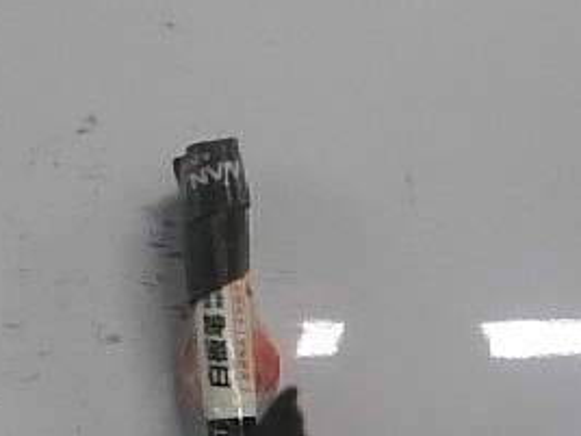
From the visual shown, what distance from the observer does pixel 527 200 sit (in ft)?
1.111

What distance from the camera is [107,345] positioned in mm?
321

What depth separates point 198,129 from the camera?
335 millimetres

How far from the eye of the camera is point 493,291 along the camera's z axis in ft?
1.092

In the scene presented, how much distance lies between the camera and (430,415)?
32.5 centimetres

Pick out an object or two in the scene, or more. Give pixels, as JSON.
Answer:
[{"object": "marker", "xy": [217, 296]}]

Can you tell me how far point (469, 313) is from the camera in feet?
1.087

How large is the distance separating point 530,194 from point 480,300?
0.122 ft

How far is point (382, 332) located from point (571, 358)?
2.31 inches

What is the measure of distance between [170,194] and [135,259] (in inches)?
0.91

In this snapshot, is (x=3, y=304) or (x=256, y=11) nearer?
(x=3, y=304)

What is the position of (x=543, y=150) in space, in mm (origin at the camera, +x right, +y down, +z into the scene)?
(79, -21, 341)

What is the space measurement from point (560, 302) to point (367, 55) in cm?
9.8

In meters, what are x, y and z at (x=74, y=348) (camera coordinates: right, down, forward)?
(-0.066, 0.040, 0.320)

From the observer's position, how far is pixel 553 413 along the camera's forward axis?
12.90 inches

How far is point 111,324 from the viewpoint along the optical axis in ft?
1.058

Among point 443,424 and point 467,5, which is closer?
point 443,424
